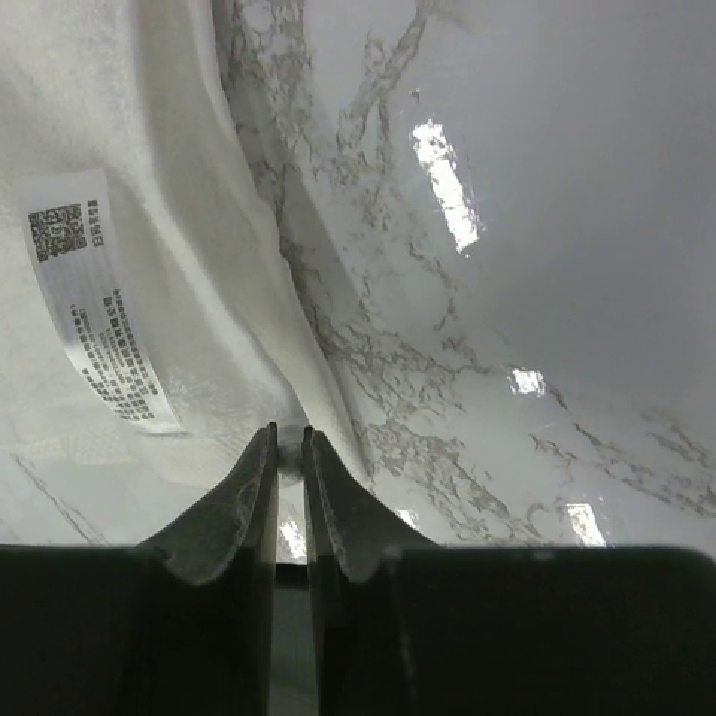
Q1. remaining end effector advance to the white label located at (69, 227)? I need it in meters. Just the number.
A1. 0.046

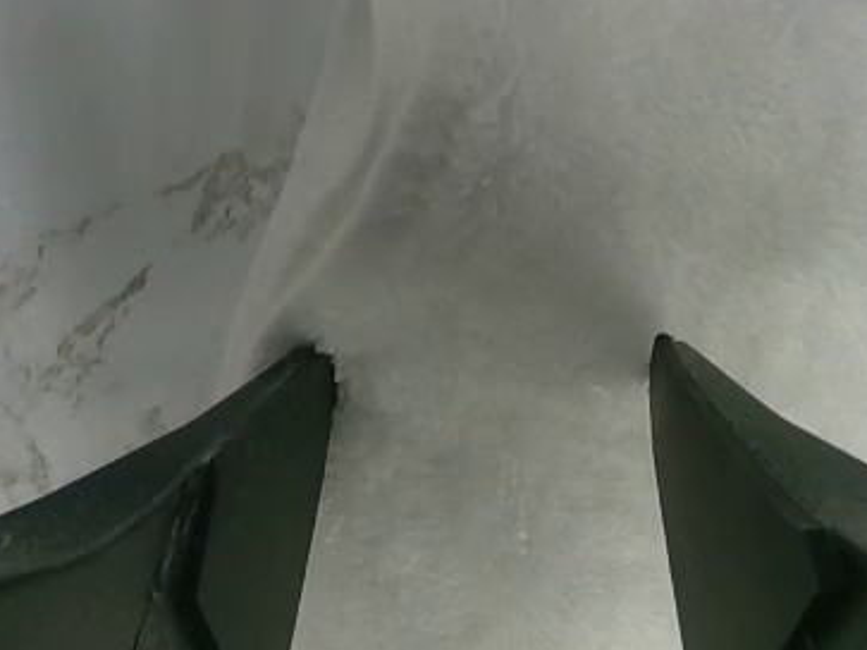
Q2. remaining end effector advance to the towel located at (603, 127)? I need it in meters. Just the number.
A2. 0.025

